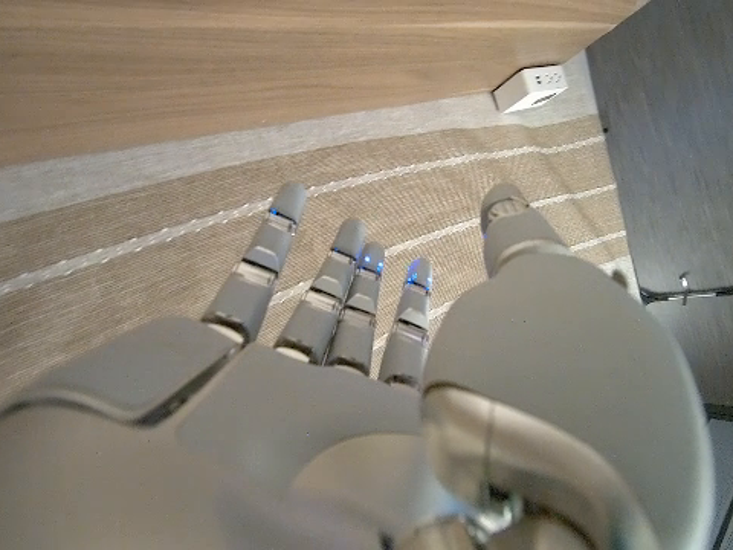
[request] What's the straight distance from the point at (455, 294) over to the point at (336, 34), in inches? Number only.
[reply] 14.8
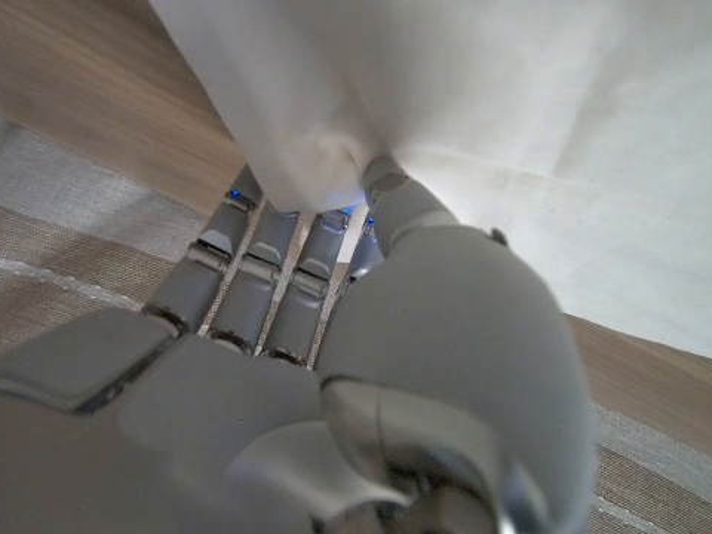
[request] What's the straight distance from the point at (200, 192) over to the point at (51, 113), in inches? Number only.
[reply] 5.5
